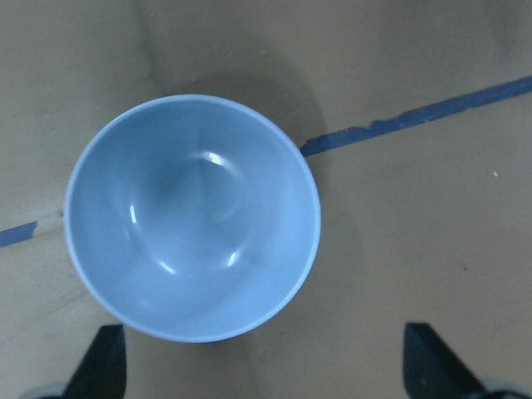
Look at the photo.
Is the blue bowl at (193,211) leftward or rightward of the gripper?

Left.

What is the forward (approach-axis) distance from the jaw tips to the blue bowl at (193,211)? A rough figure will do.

13 cm.

